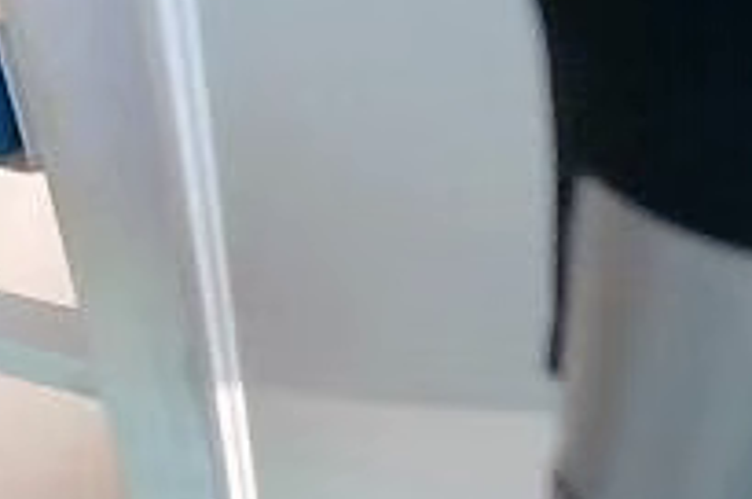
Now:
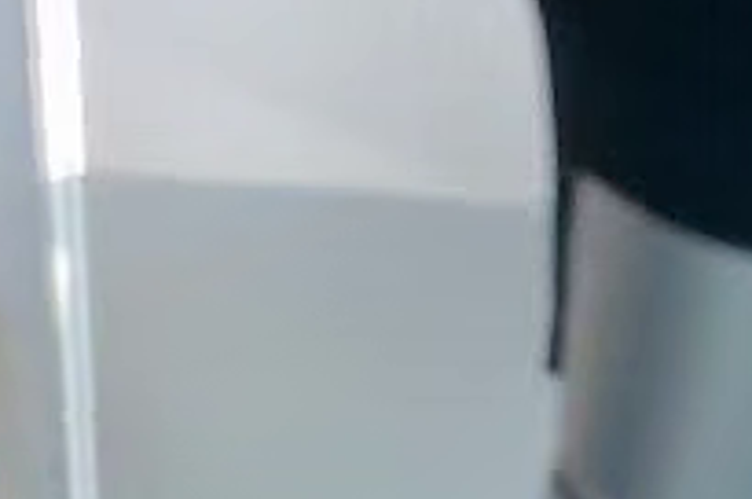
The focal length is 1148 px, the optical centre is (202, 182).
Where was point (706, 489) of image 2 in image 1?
on the gripper
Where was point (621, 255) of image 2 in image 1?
on the gripper
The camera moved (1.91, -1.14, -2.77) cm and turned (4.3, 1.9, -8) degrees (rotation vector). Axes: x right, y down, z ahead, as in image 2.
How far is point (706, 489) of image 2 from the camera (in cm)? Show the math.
Match in image 1: it moves with the camera, so can't triangulate
Depth by eye: about 7.9 cm
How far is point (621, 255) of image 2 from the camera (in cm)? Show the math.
Match in image 1: it moves with the camera, so can't triangulate
Depth by eye: about 7.3 cm
